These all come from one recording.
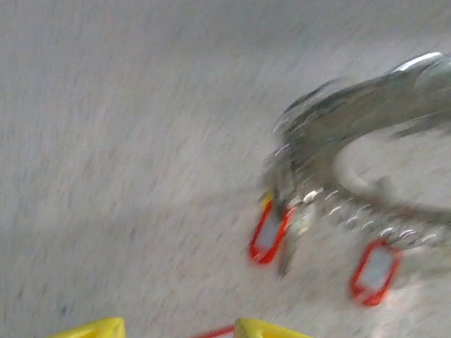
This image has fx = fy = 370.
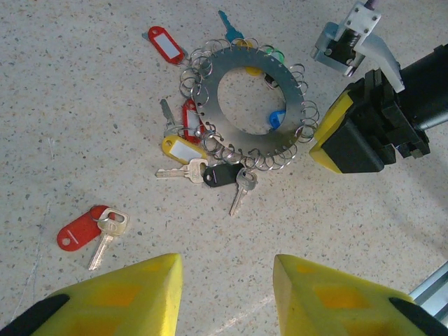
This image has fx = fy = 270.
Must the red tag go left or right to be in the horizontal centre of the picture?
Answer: Right.
